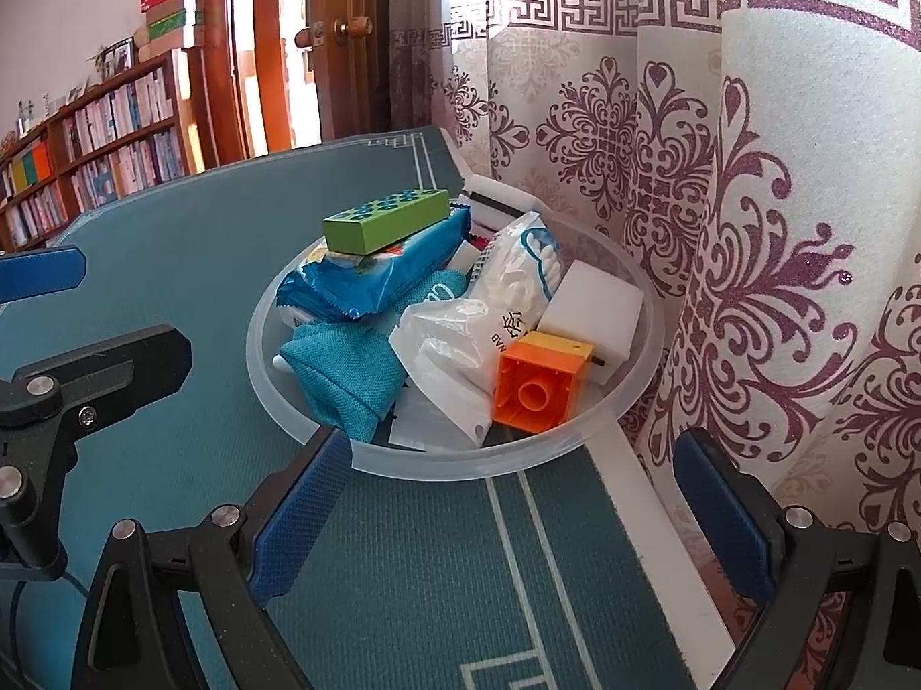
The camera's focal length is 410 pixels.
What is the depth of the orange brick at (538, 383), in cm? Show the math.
Real size ≈ 3.4 cm
Edge pixels: (497, 373), (580, 394)
Size in the image = √((580 − 497)² + (394 − 373)²) = 86 px
Depth = focal length × real size ÷ size in the image = 410 × 3.4 ÷ 86 = 16.2 cm
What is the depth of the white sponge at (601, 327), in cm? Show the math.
Real size ≈ 4.4 cm
Edge pixels: (552, 300), (631, 345)
Size in the image = √((631 − 552)² + (345 − 300)²) = 91 px
Depth = focal length × real size ÷ size in the image = 410 × 4.4 ÷ 91 = 19.8 cm
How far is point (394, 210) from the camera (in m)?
0.172
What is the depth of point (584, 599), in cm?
12.5
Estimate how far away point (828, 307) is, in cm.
7.8
